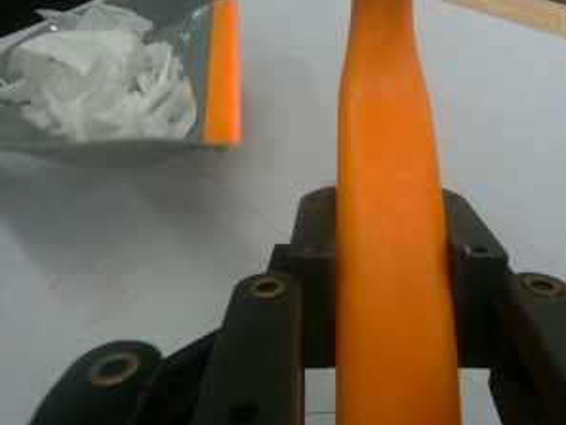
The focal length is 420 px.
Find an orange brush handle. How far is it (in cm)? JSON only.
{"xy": [397, 355], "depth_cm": 7.3}
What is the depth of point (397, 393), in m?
0.070
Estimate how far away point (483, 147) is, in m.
0.285
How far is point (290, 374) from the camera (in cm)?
5.2
